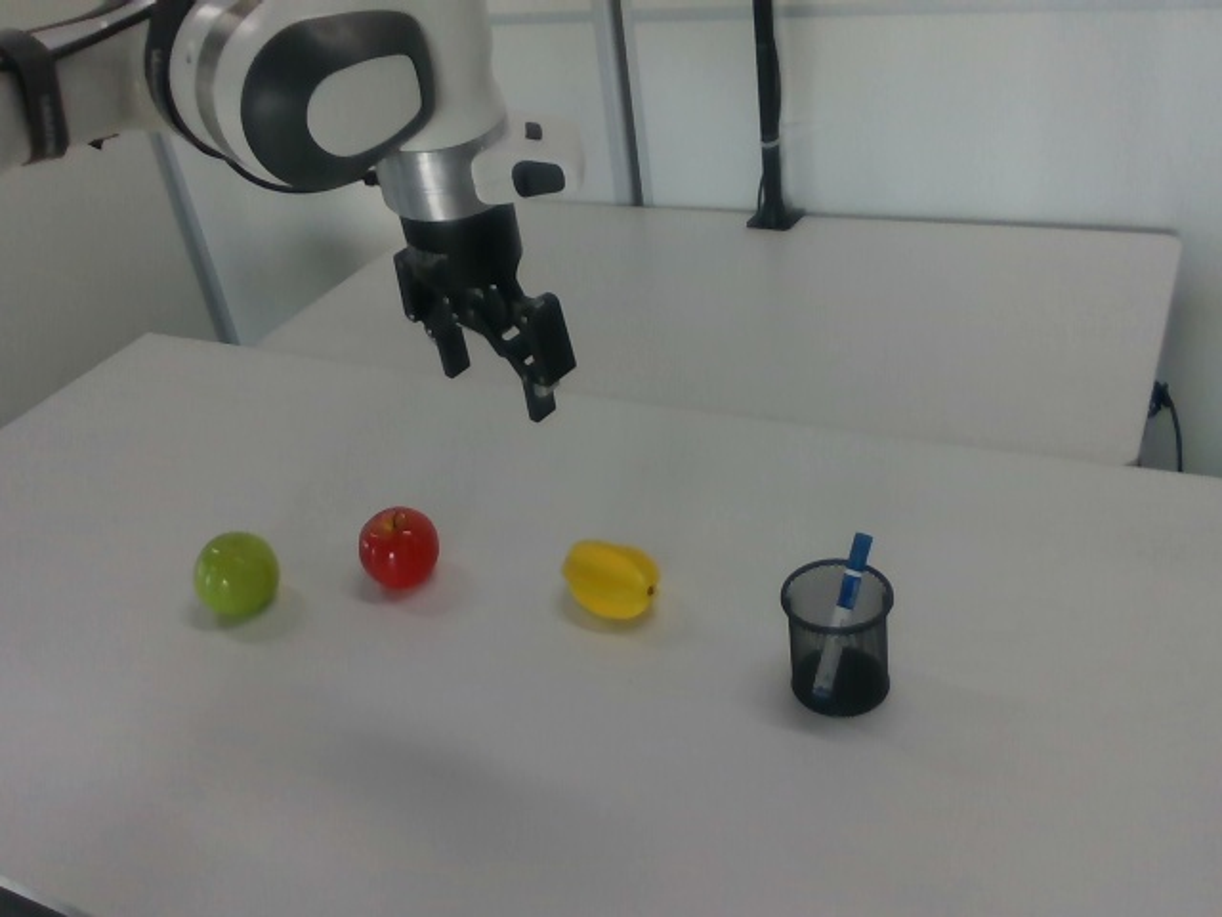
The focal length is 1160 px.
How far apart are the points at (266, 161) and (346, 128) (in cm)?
4.5
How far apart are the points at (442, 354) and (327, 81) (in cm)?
29.8
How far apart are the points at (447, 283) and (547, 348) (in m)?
0.077
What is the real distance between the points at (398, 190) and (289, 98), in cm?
12.7
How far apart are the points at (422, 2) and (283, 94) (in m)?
0.098
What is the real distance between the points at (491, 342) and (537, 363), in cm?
3.9
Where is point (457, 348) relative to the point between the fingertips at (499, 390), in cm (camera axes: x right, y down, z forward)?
-3.3, -3.2, 1.2
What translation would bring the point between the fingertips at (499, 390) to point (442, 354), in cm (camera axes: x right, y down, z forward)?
-4.3, -2.7, 0.4
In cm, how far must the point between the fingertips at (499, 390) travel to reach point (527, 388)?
5.9
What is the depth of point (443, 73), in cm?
65.6
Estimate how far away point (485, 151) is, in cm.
69.6
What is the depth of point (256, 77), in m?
0.586
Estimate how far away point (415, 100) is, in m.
0.634
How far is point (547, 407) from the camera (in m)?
0.820
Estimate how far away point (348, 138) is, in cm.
61.5
